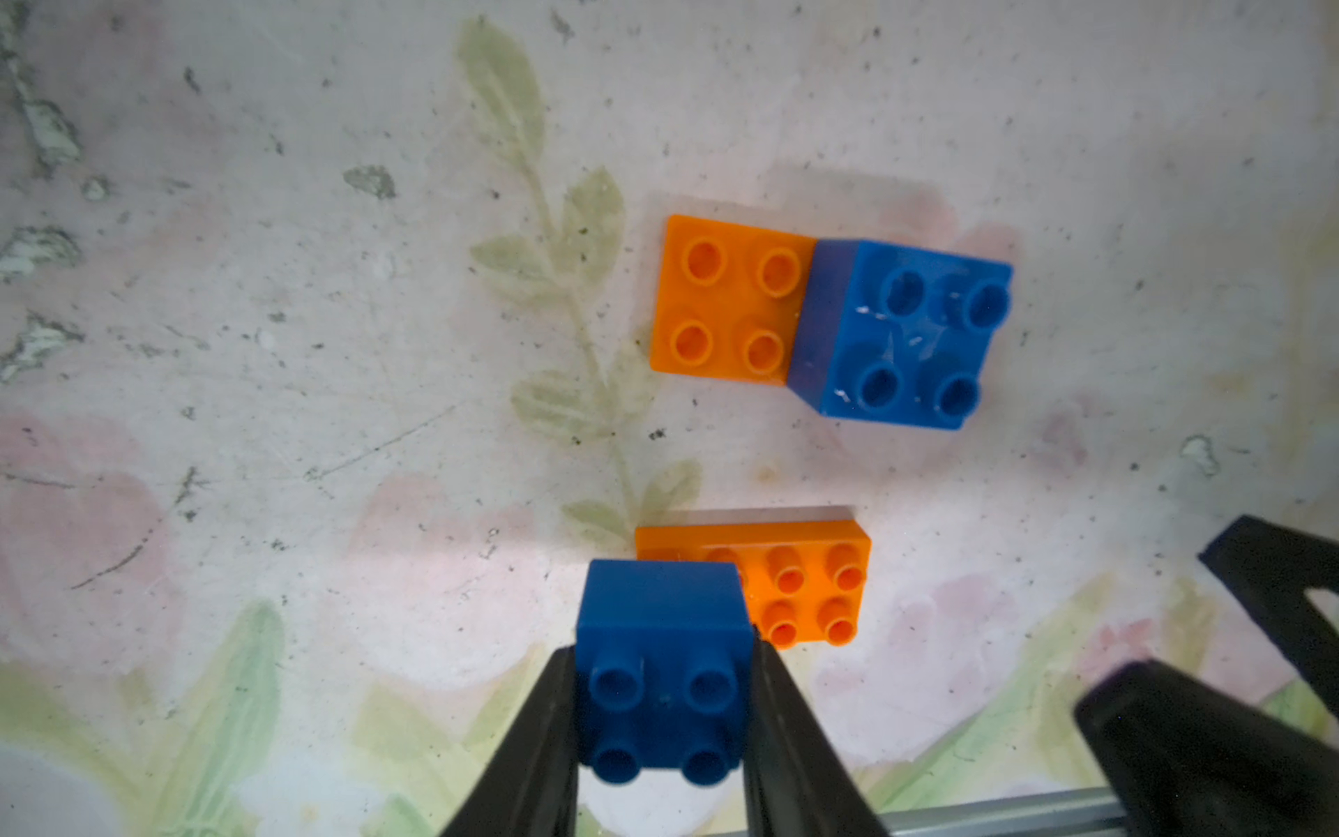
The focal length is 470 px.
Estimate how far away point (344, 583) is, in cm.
12.5
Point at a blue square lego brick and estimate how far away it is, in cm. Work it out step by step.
Location: (662, 623)
Edges: (577, 670), (748, 674)
Apparent size = √((748 − 577)² + (674 − 670)²) = 171 px
True size ≈ 3.0 cm
Distance from the camera = focal length × true size ÷ apparent size = 470 × 3.0 ÷ 171 = 8.2 cm
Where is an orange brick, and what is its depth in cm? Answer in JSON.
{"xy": [732, 271], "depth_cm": 10.1}
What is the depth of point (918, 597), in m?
0.147
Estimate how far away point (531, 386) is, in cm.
11.4
